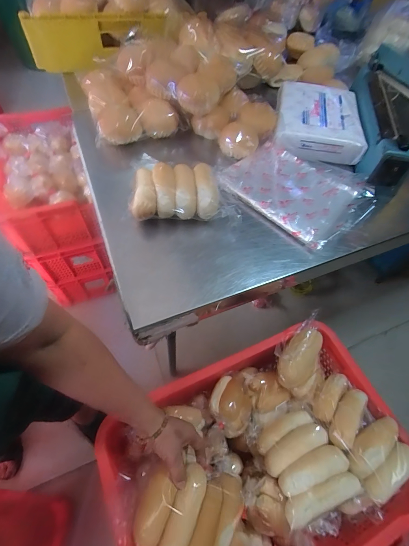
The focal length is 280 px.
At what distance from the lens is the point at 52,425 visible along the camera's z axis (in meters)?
0.932

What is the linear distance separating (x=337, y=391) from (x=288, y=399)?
0.352 feet

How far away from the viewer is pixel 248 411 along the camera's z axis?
557mm

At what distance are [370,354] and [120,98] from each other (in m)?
1.306

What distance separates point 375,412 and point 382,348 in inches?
31.65

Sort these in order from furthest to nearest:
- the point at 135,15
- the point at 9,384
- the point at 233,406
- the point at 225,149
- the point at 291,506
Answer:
the point at 135,15 → the point at 225,149 → the point at 233,406 → the point at 291,506 → the point at 9,384

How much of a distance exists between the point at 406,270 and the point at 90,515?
5.497ft

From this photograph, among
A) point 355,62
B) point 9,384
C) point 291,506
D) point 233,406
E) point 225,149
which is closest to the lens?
point 9,384

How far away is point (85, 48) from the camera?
76.9 cm

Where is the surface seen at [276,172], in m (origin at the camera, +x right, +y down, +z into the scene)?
(0.150, -0.209, 0.574)

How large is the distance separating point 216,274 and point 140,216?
167mm

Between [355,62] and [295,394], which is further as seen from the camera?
[355,62]

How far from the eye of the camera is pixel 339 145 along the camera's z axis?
61.7 cm

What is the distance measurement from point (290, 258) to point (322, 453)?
1.149 feet

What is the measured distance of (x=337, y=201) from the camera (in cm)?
54.3

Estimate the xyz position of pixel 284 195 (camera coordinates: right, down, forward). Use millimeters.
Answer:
(160, -154, 549)

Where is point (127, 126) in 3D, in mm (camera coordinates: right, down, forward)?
(-166, -315, 592)

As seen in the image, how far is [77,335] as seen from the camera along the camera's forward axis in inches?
12.90

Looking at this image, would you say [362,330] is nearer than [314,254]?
No

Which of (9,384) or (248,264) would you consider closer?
(9,384)

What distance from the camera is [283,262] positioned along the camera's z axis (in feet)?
1.583

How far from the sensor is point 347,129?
0.639 meters

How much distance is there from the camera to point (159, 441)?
16.20 inches
